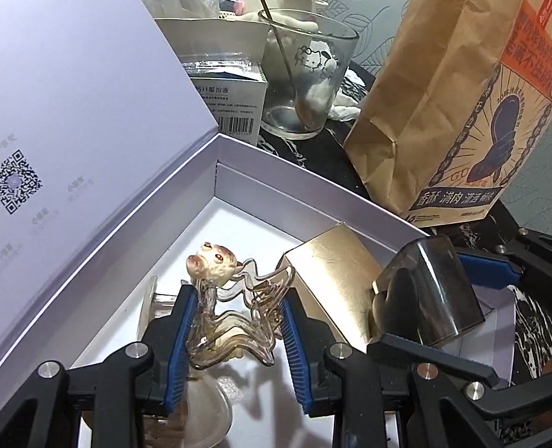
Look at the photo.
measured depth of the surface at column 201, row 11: 22.1 centimeters
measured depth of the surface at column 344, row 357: 7.8 centimeters
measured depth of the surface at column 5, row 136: 7.4 centimeters
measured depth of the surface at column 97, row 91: 10.6 centimeters
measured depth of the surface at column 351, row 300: 14.1 centimeters
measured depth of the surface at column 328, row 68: 22.0 centimeters
